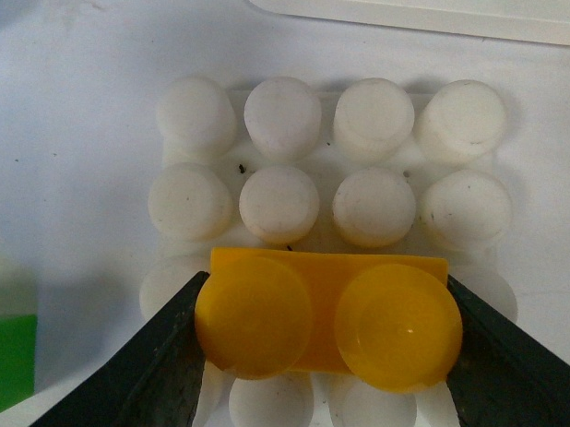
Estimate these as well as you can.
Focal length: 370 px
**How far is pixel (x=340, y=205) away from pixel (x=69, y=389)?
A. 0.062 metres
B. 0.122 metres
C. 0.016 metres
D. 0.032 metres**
B

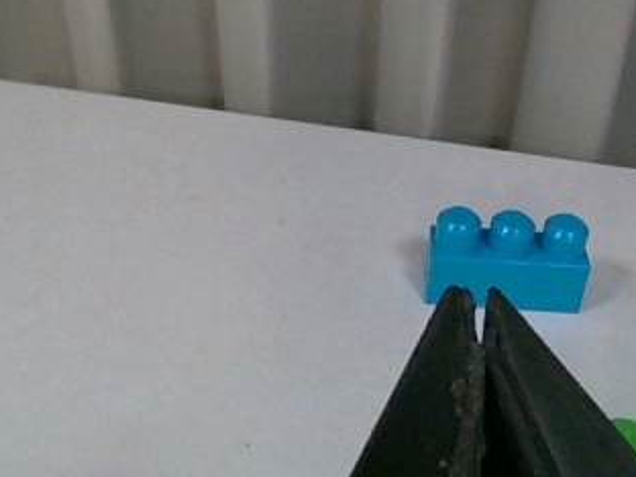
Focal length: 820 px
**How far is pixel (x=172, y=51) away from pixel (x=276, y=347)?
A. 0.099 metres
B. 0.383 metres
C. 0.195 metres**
B

